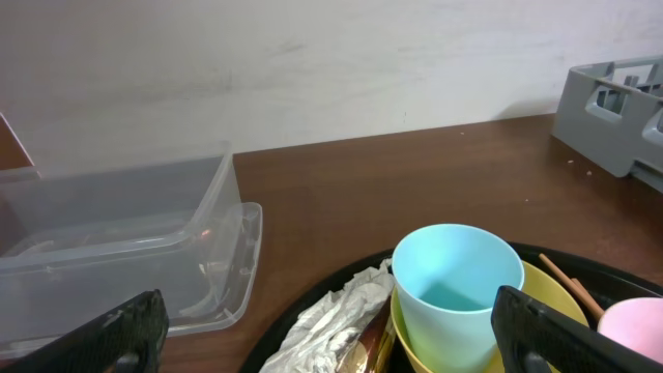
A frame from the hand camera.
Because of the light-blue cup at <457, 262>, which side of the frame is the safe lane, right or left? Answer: left
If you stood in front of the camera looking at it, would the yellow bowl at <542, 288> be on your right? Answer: no
